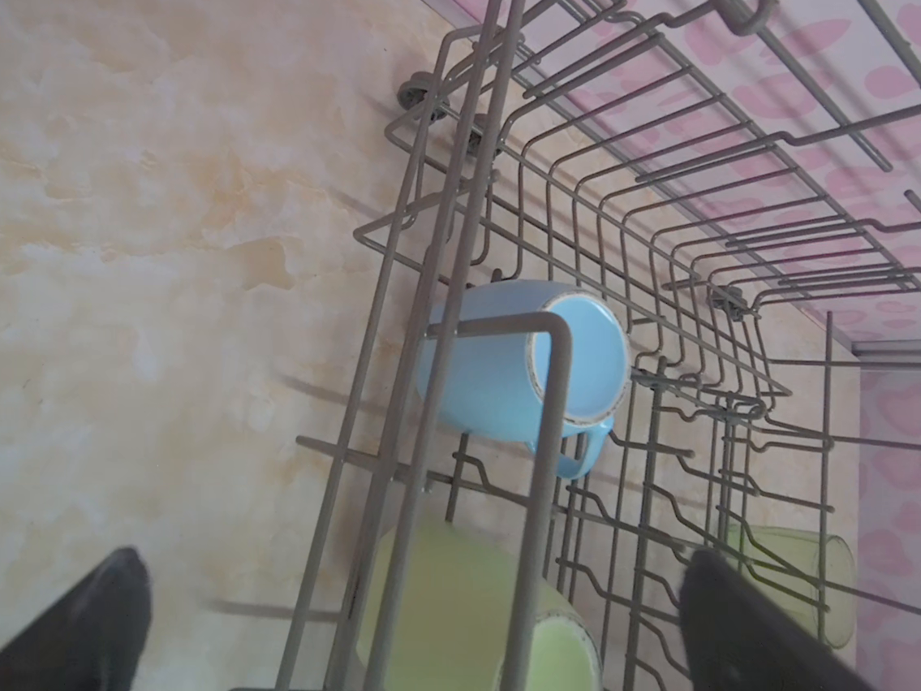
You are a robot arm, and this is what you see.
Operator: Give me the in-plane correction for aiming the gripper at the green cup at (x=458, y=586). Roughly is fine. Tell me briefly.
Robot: 2 centimeters to the right and 13 centimeters down.
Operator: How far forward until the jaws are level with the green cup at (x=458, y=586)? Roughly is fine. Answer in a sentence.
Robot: It's 9 centimeters.
